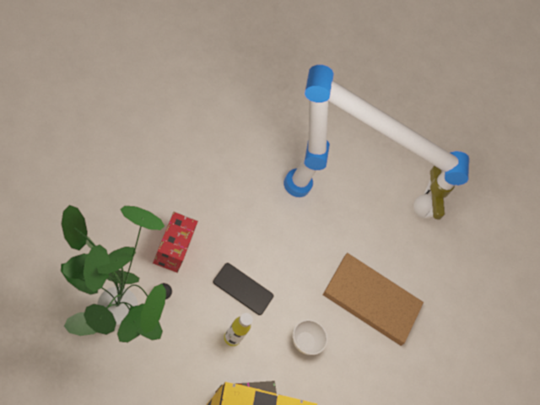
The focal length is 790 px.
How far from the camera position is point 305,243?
2.178 metres

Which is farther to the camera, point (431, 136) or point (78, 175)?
point (431, 136)

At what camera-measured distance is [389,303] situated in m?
2.134

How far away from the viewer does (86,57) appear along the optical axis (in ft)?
7.424

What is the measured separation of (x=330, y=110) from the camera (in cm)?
242.8

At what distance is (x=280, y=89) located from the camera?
7.915 feet

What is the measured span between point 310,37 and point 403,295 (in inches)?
35.76

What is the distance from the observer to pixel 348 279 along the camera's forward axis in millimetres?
2132

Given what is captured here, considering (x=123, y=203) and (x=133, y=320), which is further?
(x=123, y=203)

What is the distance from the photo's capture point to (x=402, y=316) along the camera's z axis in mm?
2125

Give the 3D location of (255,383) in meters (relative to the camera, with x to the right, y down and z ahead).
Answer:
(-0.035, 0.429, 1.876)

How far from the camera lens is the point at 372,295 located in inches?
83.87

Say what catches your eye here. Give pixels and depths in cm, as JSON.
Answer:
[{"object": "box", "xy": [373, 299], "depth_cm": 212.6}, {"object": "phone", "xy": [243, 288], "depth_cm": 205.0}]

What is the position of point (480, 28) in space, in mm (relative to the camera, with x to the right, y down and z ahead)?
(746, -617, 2805)

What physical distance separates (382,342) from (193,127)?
0.795 m

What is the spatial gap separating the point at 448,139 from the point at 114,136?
3.445 feet

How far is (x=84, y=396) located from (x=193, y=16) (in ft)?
3.990

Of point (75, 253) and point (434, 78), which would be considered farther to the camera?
point (434, 78)
